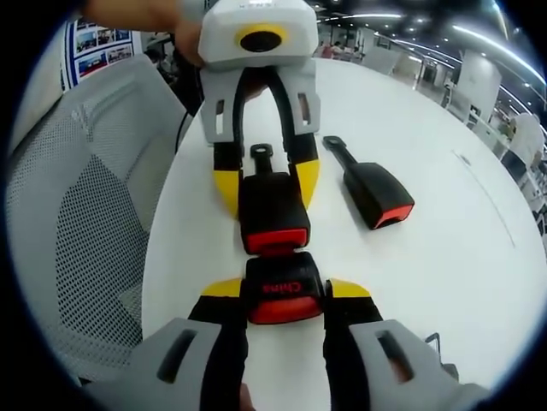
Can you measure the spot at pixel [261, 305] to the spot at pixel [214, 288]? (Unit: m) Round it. 0.03 meters
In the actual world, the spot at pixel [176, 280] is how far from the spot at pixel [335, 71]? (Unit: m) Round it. 0.92 meters
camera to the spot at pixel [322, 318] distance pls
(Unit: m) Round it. 0.11 meters
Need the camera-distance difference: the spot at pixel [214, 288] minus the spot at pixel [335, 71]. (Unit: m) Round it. -0.55 meters
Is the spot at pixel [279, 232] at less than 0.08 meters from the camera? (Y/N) N
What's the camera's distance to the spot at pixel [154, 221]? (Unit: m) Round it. 0.16 meters
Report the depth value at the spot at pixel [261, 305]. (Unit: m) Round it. 0.10 meters
